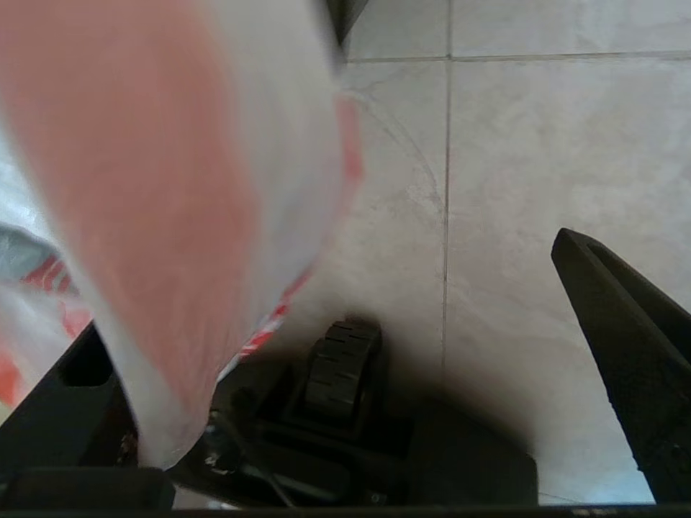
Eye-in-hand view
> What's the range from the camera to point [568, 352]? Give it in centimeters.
~50.6 centimeters.
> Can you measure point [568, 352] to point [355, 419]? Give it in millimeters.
~244 millimeters.
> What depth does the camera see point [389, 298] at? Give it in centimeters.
~55.2 centimeters.
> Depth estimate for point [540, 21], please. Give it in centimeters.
~34.0 centimeters.
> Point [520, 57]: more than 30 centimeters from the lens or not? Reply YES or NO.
YES.
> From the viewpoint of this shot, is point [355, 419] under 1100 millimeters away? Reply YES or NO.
YES.
